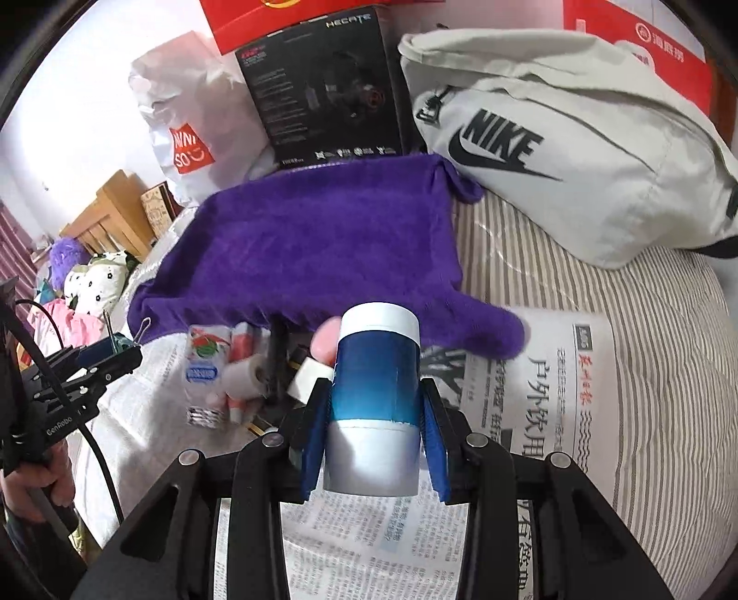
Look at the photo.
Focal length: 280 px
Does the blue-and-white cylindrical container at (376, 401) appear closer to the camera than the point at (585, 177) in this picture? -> yes
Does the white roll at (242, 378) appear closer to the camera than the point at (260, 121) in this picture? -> yes
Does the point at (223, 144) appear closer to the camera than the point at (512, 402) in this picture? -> no
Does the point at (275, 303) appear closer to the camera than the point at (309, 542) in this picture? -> no
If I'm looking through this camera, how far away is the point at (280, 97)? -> 11.9 inches
